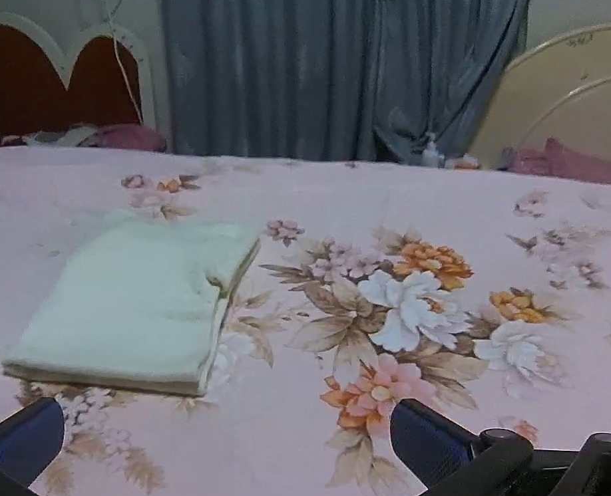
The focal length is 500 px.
(1) Roughly how far is pixel (x=574, y=219) from pixel (x=361, y=219) in the actual scene?
Solution: It comes to 32.8 centimeters.
(2) If I drew a straight line from pixel (x=234, y=289) to pixel (x=91, y=405), how long would it be?
Solution: It comes to 18.2 centimeters.
(3) Who's farther from the camera here, pixel (x=361, y=219) or pixel (x=138, y=411)?
Solution: Pixel (x=361, y=219) is farther.
(4) Is pixel (x=445, y=64) nearer to the camera than pixel (x=289, y=428), or the other way round?
Solution: Pixel (x=289, y=428) sits closer.
(5) Pixel (x=574, y=219) and pixel (x=234, y=289): which one is nearer to the camera?
Solution: That would be pixel (x=234, y=289).
(6) How far back from the lens is pixel (x=91, y=405)?
Solution: Close to 33.5 centimeters.
